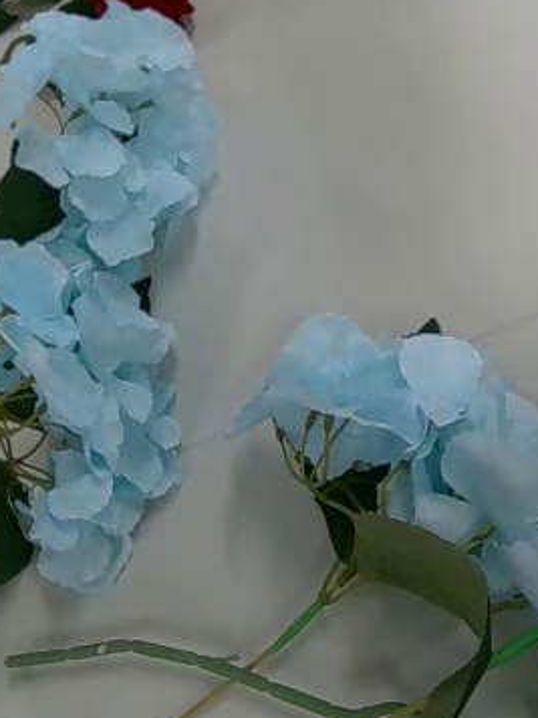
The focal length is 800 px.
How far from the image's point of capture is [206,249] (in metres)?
0.452

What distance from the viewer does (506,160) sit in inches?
15.91

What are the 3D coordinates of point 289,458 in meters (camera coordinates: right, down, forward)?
(0.009, 0.043, 0.352)

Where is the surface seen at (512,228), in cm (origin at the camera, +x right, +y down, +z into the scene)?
(12.2, -6.5, 38.6)

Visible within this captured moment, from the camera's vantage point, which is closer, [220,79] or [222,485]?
[222,485]

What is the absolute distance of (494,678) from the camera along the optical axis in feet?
1.005

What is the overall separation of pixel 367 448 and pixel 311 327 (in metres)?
0.054

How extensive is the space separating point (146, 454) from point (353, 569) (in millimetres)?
114

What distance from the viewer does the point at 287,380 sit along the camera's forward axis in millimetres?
307

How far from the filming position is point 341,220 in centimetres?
42.6

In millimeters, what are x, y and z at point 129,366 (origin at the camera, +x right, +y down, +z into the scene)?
(-66, 3, 386)

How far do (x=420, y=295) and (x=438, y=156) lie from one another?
87mm

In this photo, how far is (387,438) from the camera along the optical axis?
0.295m

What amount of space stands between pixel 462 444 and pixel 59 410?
0.176m

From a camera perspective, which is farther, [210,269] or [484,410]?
[210,269]

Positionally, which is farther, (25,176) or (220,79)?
(220,79)

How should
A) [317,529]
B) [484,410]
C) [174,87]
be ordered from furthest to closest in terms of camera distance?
[174,87] > [317,529] > [484,410]

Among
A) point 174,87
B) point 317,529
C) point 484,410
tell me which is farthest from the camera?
point 174,87

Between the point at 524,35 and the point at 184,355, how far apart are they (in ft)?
0.875

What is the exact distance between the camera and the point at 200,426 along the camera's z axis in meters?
0.403

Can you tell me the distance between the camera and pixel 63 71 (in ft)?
1.322

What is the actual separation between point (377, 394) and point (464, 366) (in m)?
0.033

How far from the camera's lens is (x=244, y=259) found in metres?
0.439
